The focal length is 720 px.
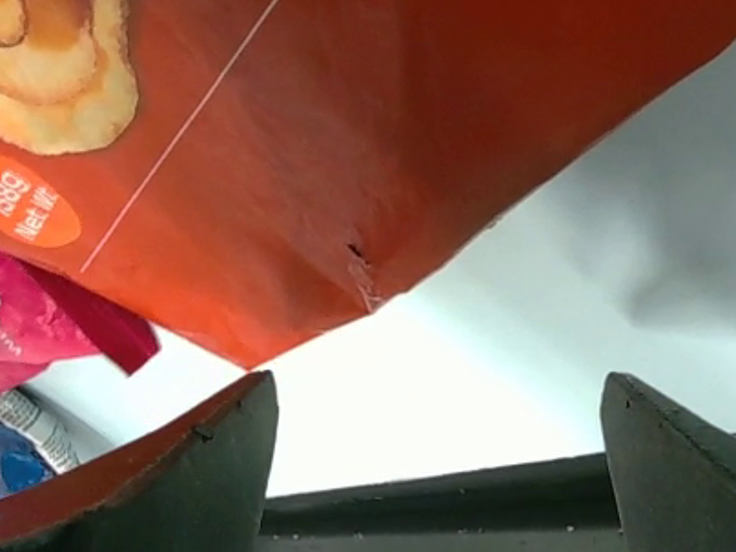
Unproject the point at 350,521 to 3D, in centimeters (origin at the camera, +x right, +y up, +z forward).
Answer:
(-0.9, -13.7, 39.7)

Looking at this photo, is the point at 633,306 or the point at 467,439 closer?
the point at 633,306

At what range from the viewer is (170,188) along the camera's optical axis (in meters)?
0.14

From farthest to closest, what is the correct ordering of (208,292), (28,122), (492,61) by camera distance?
(208,292) → (28,122) → (492,61)

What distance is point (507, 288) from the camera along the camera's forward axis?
17.0 cm

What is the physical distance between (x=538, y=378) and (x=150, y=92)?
0.416 ft

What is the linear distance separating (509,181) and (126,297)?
4.61 inches

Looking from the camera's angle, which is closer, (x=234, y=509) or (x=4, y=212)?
(x=234, y=509)

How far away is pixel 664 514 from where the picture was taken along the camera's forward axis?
10.6 cm

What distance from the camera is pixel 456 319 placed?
0.621 ft

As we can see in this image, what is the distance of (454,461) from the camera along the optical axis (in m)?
0.27

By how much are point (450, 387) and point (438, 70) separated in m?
0.15

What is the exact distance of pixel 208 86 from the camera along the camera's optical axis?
0.11m

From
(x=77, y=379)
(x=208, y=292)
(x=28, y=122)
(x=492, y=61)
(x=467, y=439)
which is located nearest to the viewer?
(x=492, y=61)

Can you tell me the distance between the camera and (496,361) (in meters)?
0.20

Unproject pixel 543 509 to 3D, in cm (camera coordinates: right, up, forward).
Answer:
(6.9, -9.2, 27.3)

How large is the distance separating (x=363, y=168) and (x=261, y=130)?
0.057 feet

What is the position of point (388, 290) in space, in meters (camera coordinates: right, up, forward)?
(0.004, -0.003, 0.134)

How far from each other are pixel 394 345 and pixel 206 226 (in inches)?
3.36

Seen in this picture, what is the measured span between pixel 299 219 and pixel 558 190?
0.05m

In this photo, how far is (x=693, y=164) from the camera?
0.12m

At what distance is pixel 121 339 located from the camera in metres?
0.22

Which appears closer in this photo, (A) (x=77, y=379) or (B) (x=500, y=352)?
(B) (x=500, y=352)
